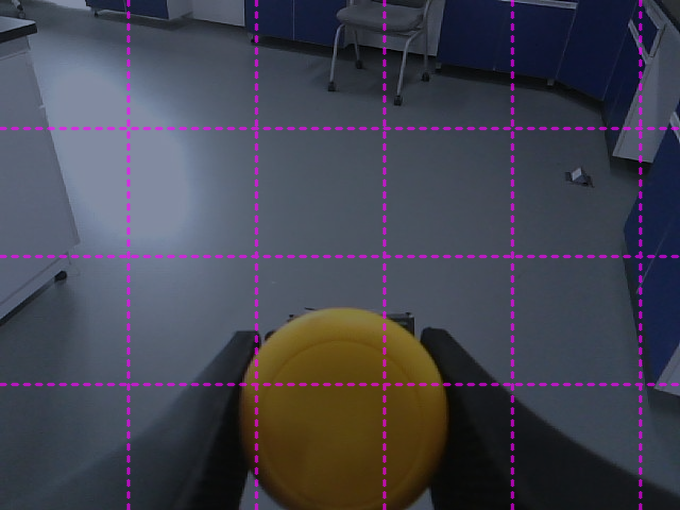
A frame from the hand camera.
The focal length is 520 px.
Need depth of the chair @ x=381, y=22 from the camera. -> 10.0ft, roughly.
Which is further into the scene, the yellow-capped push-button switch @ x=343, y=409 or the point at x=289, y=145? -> It would be the point at x=289, y=145.
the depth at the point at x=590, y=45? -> It's 10.4ft away.
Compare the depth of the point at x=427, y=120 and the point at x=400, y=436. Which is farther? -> The point at x=427, y=120 is the farther one.
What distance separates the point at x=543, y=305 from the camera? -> It's about 5.7ft away.
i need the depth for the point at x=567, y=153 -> The point at x=567, y=153 sits about 8.9ft away.
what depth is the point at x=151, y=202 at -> Around 7.0ft.
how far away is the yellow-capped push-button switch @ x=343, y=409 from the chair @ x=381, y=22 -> Somewhere around 10.6ft.
